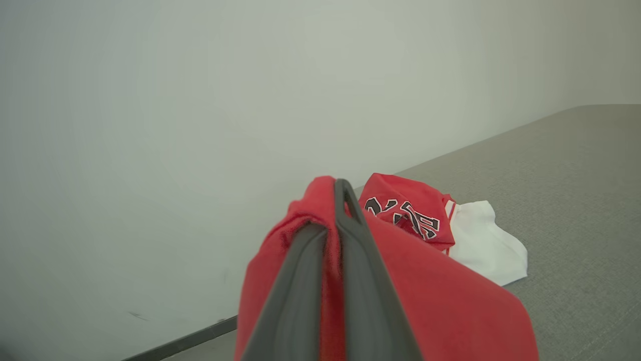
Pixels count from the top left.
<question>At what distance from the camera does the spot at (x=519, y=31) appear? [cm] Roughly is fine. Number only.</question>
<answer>75</answer>
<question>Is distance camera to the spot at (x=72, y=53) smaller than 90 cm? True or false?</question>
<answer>True.</answer>
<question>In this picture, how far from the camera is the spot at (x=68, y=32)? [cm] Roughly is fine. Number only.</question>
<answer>47</answer>
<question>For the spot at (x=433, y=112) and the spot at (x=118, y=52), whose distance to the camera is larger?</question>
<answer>spot at (x=433, y=112)</answer>
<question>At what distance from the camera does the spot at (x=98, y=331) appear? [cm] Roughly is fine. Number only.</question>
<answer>65</answer>
